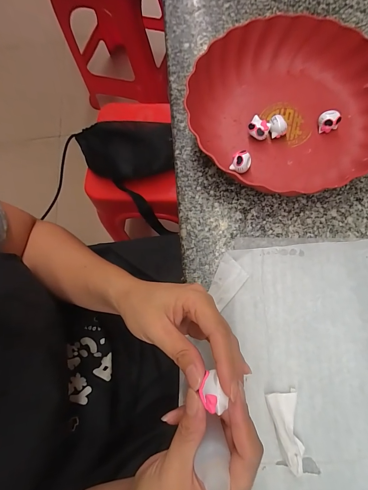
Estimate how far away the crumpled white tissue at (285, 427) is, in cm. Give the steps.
Opposite edges: (280, 392), (297, 476)
True size ≈ 8.0 cm
Size in pixels = sqrt((297 - 280)^2 + (476 - 392)^2) = 86 px
Focal length ≈ 260 px
Distance from the camera = focal length * true size / size in pixels = 260 * 8.0 / 86 = 24.2 cm
